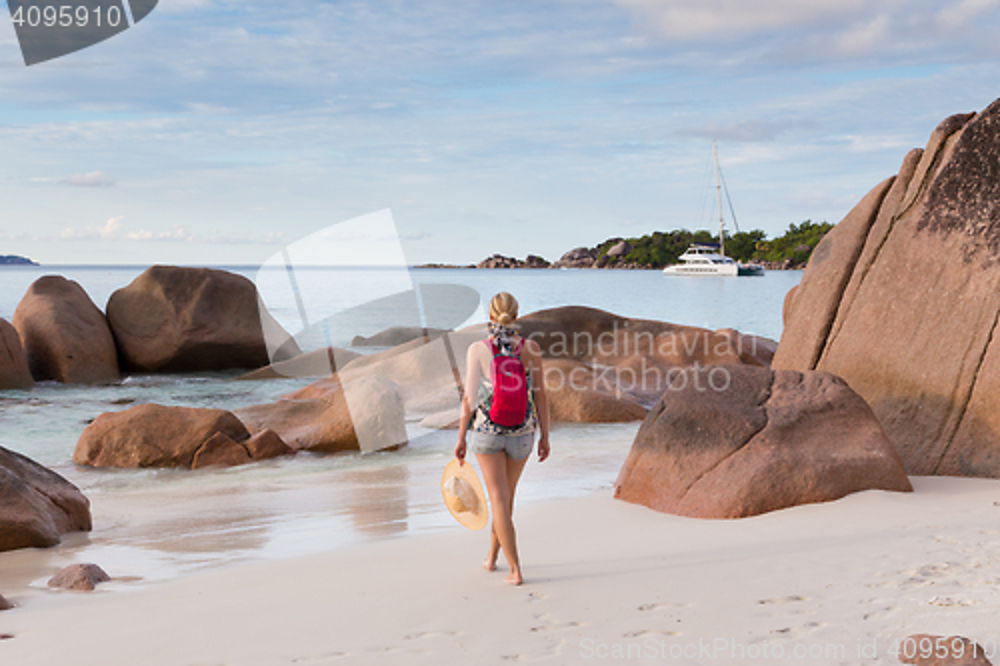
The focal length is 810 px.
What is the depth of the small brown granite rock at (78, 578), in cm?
489.1
